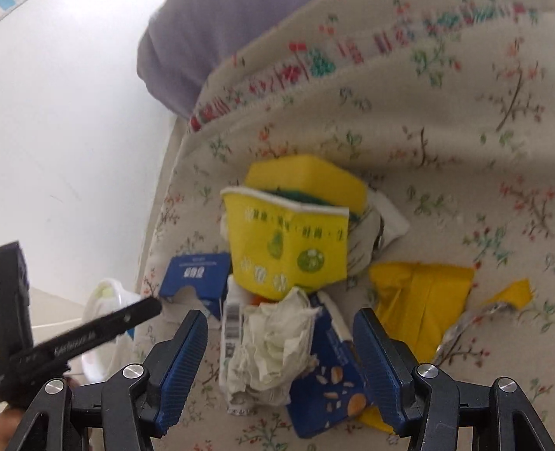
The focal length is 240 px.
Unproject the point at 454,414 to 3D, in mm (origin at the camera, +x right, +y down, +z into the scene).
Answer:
(50, 52, 43)

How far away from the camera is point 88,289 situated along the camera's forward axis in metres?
0.53

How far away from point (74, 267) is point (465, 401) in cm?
76.2

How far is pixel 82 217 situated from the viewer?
57.1 centimetres

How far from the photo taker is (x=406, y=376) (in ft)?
0.20

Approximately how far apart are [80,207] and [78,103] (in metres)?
0.36

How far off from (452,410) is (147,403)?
0.297 feet

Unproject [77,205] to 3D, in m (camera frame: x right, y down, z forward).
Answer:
(-0.574, -0.062, 0.565)

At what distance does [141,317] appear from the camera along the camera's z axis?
0.19 metres

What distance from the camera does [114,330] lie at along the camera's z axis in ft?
0.55

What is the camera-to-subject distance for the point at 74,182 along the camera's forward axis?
564 millimetres

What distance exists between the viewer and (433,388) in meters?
0.06

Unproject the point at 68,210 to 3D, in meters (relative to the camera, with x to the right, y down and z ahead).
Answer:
(-0.583, -0.049, 0.535)

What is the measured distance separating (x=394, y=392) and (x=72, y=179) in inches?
32.71

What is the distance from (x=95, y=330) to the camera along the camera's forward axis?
0.504 feet

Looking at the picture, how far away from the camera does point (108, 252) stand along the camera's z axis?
634 millimetres
